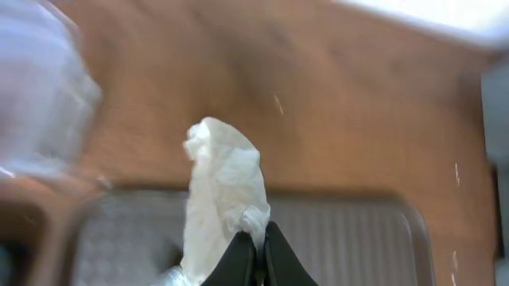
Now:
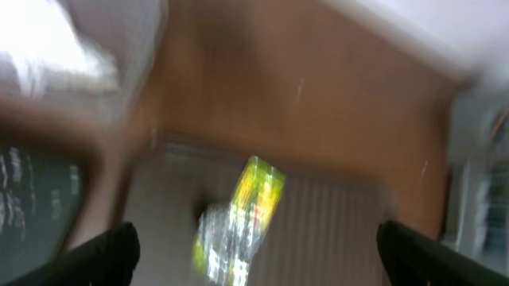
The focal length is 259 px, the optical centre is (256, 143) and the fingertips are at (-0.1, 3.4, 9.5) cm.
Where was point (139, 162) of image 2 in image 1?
[88, 220]
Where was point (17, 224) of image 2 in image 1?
out of view
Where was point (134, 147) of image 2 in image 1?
[79, 205]
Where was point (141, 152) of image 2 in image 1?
[88, 209]
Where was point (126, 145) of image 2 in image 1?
[71, 205]
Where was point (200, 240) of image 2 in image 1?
out of view
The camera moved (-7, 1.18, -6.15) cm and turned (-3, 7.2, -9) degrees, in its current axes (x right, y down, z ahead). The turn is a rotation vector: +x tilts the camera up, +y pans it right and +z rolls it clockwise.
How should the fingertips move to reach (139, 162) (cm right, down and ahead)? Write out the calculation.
Match in image 1: (88, 220)
Lens distortion: small
Corrected for the turn = (88, 220) rotated by (3, -7.2, 9) degrees = (30, 180)
Disparity in x = 30 - 139 = -109 px
Pixels from centre = 30 - 256 = -226 px
Depth = (focal length * move right - pixels from centre * move ahead) / disparity = (259 * (-7) - (-226) * (-6.15)) / (-109) = (-1813 - 1389.9) / (-109) = -3202.9 / (-109) = 29.4 cm
Right of the camera = (x - centre x) * depth / focal length = (139 - 256) * 29.4 / 259 = -13.3 cm
Down from the camera = (y - centre y) * depth / focal length = (162 - 143) * 29.4 / 259 = 2.2 cm
From the fingertips = (right, down, depth) - fingertips = (-13.3, 2.2, 29.4) - (-0.1, 3.4, 9.5) = (-13.2, -1.2, 19.9) cm
Would closing now pinch that exact spot? no
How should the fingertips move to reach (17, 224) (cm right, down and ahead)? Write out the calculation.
Match in image 1: out of view, so can't triangulate
Estimated depth: about 23.9 cm
Right of the camera: about -22.4 cm
Down from the camera: about 7.6 cm
From the fingertips = (right, down, depth) - fingertips = (-22.4, 7.6, 23.9) - (-0.1, 3.4, 9.5) = (-22.3, 4.2, 14.4) cm
Would closing now pinch that exact spot? no
